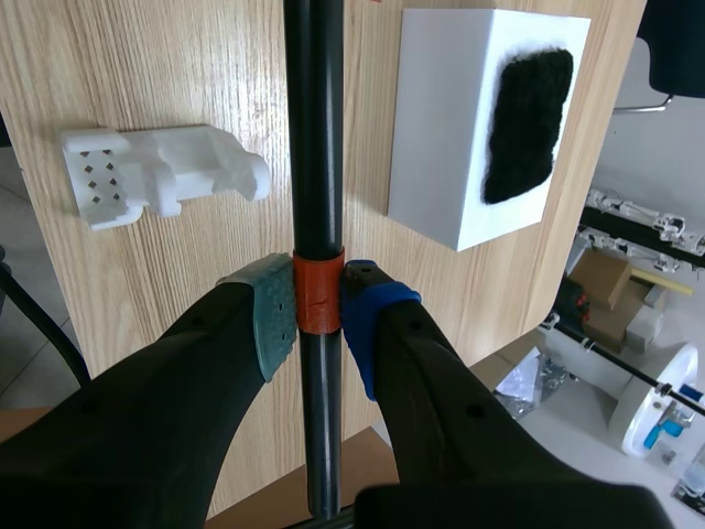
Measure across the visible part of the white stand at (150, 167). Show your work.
Real size ≈ 9.0 cm
Edges: (69, 183), (246, 150)
Size in pixels = √((246 − 69)² + (183 − 150)²) = 180 px
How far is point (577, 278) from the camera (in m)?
1.966
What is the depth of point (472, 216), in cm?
30.7
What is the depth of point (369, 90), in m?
0.304
